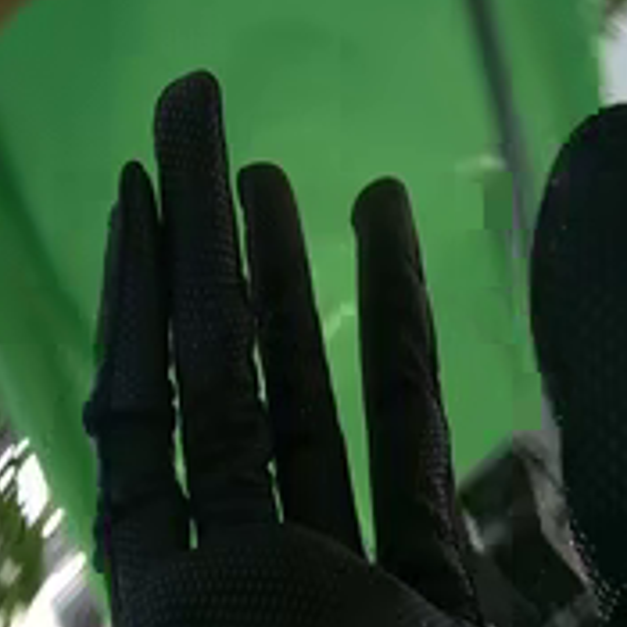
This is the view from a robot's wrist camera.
### In this picture, how far from the camera is pixel 456,227?
About 145cm.

### How much distance lies between pixel 403,8 and pixel 532,109, point to point?
About 52cm.

### how much further is pixel 585,62 than pixel 145,116 from the cam
About 26cm.

### need distance pixel 460,134 to pixel 145,116
About 99cm.

### Tell me the distance from the camera to pixel 532,30.
About 137cm.

